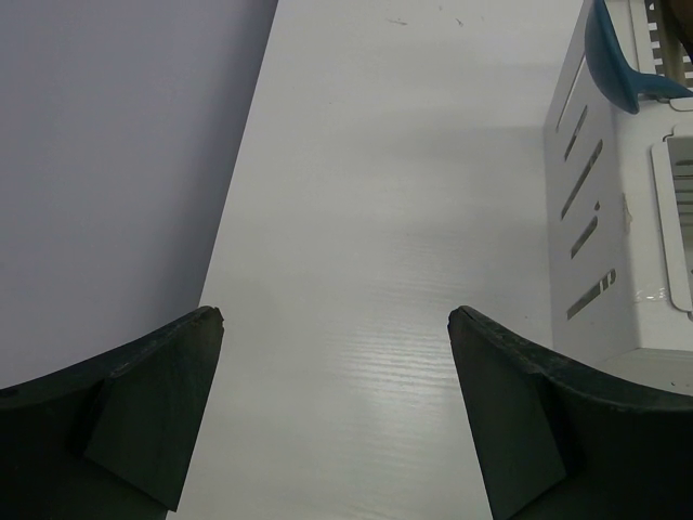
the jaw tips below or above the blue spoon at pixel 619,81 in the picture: Below.
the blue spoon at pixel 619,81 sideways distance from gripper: 9.6 cm right.
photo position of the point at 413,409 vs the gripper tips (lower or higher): Lower.
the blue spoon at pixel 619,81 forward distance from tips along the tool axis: 5.3 cm.
